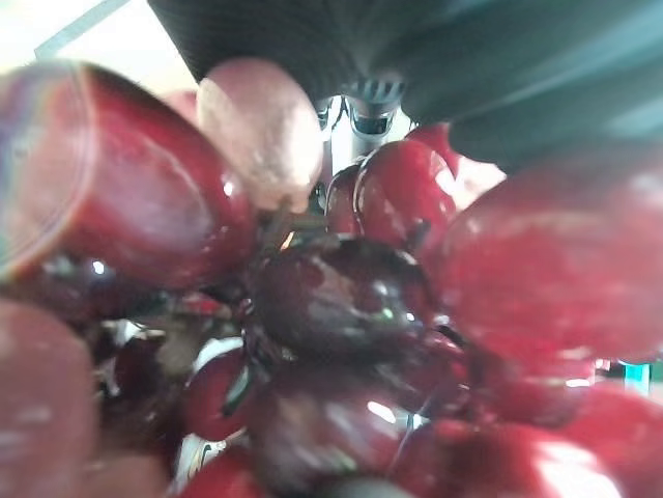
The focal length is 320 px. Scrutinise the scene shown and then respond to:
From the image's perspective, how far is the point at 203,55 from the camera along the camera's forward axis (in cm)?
6.2

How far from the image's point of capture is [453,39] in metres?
0.042

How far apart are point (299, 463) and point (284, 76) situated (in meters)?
0.076

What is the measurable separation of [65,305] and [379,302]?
0.065 meters

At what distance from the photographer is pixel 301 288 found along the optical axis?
0.233 feet

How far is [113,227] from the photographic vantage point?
2.39 inches

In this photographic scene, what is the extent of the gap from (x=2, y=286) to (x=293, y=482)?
0.069 meters

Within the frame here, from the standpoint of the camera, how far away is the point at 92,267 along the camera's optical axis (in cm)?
6.4

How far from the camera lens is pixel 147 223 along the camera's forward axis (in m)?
0.063

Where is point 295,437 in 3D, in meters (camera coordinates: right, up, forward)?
(-0.009, -0.034, 0.065)

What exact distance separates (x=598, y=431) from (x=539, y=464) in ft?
0.050

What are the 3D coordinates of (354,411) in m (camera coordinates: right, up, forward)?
(0.003, -0.029, 0.065)

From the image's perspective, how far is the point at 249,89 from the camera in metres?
0.063

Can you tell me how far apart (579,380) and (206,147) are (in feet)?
0.284

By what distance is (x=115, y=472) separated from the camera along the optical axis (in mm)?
67

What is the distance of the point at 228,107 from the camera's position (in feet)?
0.210

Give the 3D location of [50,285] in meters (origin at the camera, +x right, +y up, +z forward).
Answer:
(-0.058, -0.003, 0.065)
